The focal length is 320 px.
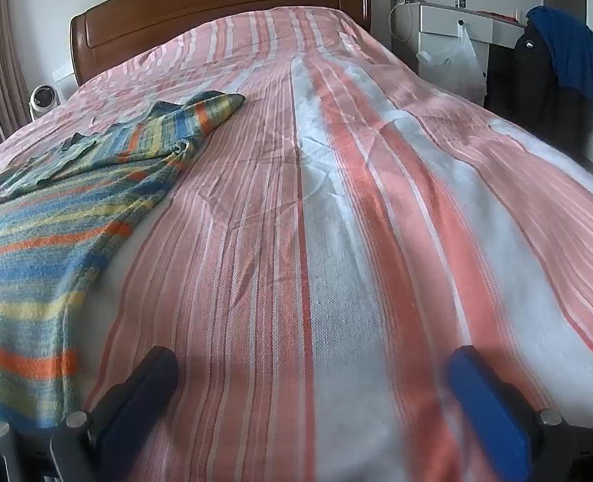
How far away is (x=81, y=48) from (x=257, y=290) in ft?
7.468

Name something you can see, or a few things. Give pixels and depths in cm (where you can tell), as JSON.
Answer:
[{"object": "white desk", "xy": [452, 27], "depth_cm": 115.7}, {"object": "garment", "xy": [12, 265]}]

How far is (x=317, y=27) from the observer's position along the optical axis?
1221 mm

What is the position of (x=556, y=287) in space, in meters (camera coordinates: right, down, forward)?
(0.106, 0.018, 0.098)

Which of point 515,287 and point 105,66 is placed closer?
point 515,287

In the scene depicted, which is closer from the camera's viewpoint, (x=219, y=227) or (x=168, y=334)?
(x=168, y=334)

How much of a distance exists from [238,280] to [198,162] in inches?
5.62

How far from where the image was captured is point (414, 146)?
0.215 meters

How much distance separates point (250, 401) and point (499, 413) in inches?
2.73

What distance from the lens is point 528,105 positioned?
1239mm

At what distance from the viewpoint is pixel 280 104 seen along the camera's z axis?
13.32 inches

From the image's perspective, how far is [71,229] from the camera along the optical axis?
0.162 m

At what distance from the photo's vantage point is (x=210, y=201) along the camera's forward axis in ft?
0.591

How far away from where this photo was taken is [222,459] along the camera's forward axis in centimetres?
7.2

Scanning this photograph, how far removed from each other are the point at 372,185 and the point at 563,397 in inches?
5.69

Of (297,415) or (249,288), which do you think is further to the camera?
(249,288)

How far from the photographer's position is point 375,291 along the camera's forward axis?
0.115 meters

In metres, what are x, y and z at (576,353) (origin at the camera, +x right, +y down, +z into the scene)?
(0.097, 0.038, 0.074)
